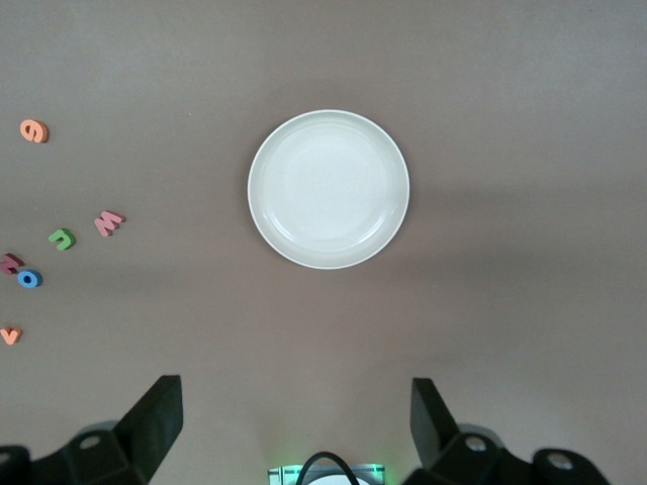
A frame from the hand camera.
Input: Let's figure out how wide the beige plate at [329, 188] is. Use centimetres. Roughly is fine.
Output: 20 cm.
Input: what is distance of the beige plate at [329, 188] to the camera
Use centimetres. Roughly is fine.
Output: 50 cm.
